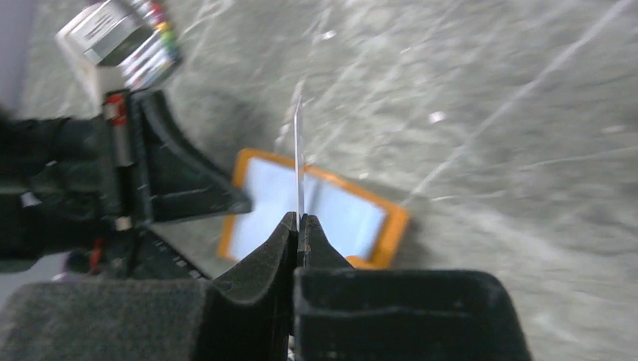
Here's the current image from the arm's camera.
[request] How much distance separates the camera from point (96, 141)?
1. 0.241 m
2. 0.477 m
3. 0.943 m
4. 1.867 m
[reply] 1
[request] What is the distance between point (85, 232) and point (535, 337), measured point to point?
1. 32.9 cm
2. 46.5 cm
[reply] 2
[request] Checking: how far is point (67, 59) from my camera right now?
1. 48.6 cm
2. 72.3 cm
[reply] 1
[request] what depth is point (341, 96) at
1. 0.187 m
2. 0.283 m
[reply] 2
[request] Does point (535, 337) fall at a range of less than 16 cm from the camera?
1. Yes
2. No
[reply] 2
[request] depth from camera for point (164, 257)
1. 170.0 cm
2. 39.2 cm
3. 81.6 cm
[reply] 2
